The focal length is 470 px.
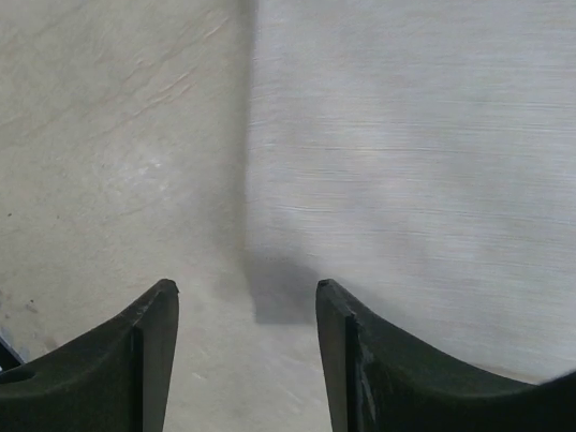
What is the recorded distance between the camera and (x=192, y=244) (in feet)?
0.594

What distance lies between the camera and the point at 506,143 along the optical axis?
0.160 metres

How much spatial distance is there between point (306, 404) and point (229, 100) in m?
0.124

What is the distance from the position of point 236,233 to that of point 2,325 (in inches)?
4.75

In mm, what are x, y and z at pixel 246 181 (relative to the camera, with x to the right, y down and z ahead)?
(-16, -13, 174)

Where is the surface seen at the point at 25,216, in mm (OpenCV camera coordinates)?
(-111, 0, 188)

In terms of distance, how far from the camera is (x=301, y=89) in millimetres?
165

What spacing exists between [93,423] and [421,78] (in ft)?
0.464

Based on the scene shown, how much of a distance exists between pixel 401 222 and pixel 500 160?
1.48 inches

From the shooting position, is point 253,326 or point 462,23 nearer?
point 462,23

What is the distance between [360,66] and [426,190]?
48 millimetres

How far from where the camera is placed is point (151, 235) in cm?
18.3

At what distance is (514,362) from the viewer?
173mm

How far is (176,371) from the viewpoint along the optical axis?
0.632ft

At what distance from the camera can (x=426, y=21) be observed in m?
0.157

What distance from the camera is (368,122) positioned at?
165mm

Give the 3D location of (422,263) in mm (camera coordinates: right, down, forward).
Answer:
(48, 17, 171)

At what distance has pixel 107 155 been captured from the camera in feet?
0.587

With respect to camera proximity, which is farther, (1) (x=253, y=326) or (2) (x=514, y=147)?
(1) (x=253, y=326)

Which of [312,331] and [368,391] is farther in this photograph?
[312,331]

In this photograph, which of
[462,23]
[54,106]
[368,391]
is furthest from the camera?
[54,106]

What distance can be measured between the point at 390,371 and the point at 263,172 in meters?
0.108

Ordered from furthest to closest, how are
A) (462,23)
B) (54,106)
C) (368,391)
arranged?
(54,106) → (462,23) → (368,391)
